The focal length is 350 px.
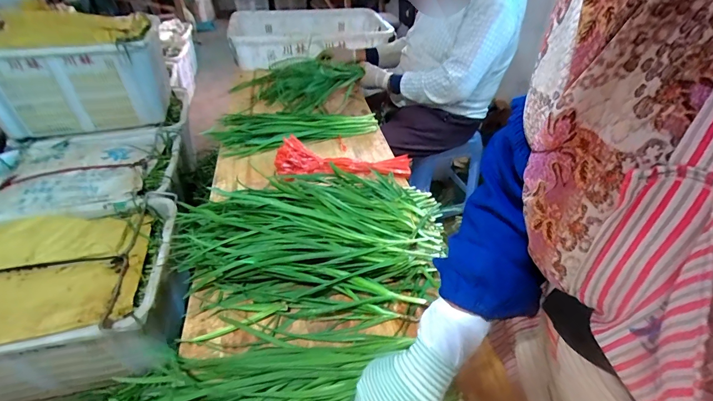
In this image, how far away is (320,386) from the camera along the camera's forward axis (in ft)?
1.406

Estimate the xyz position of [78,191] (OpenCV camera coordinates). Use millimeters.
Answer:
(-922, -30, 1154)

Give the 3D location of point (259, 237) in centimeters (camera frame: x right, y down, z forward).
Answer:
(-16.8, 6.5, 60.4)

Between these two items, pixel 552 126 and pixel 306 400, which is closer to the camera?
pixel 552 126

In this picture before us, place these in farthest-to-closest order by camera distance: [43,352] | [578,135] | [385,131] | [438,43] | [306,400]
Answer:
[385,131], [438,43], [43,352], [306,400], [578,135]

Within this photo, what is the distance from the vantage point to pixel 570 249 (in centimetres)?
20.5

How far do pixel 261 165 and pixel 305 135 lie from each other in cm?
15.7

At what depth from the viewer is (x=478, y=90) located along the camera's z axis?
1.172 m

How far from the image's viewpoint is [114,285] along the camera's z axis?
35.57 inches

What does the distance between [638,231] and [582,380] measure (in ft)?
0.516

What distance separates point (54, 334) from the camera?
2.562 feet

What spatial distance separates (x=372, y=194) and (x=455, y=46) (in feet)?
2.278

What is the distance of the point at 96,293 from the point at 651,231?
1080 millimetres

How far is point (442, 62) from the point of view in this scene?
1152mm

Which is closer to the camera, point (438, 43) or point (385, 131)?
point (438, 43)

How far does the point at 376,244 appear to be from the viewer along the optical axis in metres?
0.576

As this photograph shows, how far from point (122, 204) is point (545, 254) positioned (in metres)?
1.267

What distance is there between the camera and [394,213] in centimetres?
63.1

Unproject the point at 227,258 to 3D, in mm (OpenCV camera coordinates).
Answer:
(-218, 99, 591)

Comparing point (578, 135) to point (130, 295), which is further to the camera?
point (130, 295)

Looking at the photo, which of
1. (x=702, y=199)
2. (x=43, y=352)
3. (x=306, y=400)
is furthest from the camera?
(x=43, y=352)

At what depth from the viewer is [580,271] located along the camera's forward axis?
0.204 m

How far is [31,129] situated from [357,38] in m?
1.401
